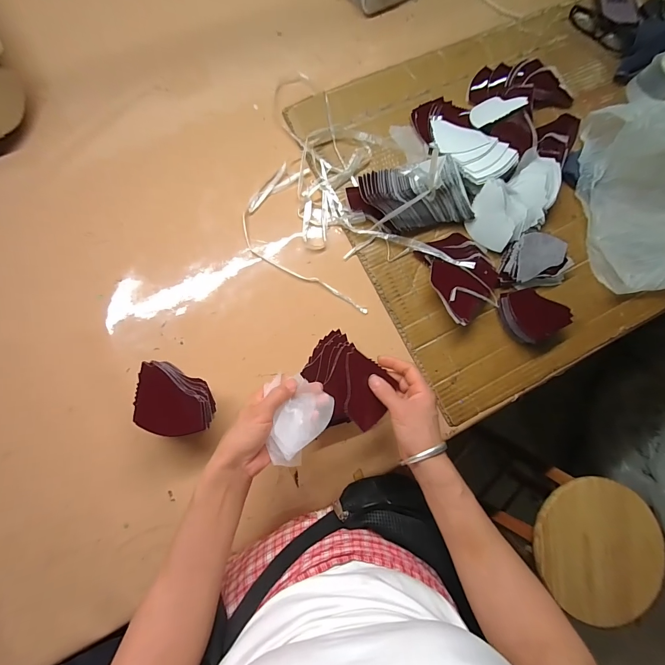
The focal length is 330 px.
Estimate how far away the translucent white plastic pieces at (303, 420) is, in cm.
37.7
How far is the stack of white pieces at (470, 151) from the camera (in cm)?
56.1
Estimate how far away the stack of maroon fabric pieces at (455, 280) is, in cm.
53.5
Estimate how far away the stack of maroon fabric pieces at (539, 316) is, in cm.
53.4
